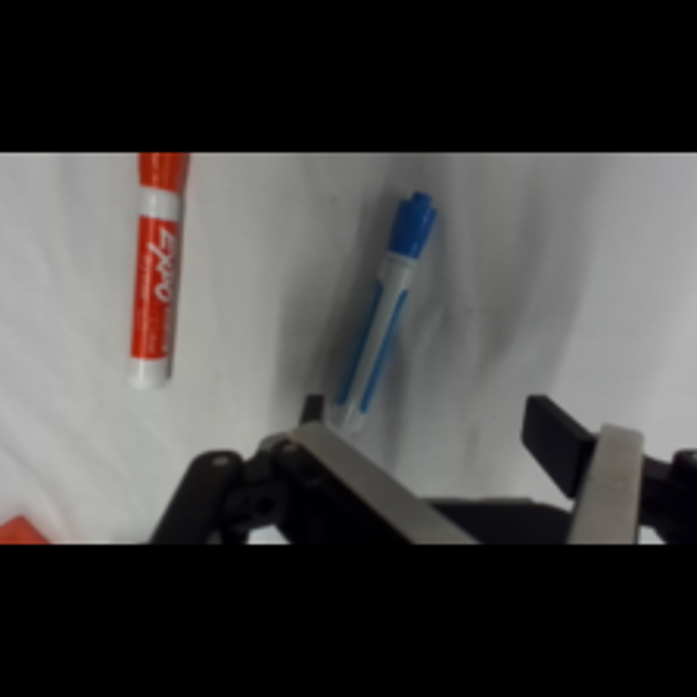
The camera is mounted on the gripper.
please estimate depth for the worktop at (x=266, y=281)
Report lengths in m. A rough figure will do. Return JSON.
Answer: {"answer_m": 0.18}
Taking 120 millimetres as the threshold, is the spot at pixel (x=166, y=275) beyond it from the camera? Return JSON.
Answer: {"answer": true}
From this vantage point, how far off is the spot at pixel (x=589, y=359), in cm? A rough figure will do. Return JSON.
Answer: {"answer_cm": 21}
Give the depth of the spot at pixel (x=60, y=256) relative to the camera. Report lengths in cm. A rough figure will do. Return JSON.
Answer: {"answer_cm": 17}
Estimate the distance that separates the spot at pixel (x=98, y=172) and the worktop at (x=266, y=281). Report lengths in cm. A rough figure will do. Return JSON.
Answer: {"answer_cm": 8}
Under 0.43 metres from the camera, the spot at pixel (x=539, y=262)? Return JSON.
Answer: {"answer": true}
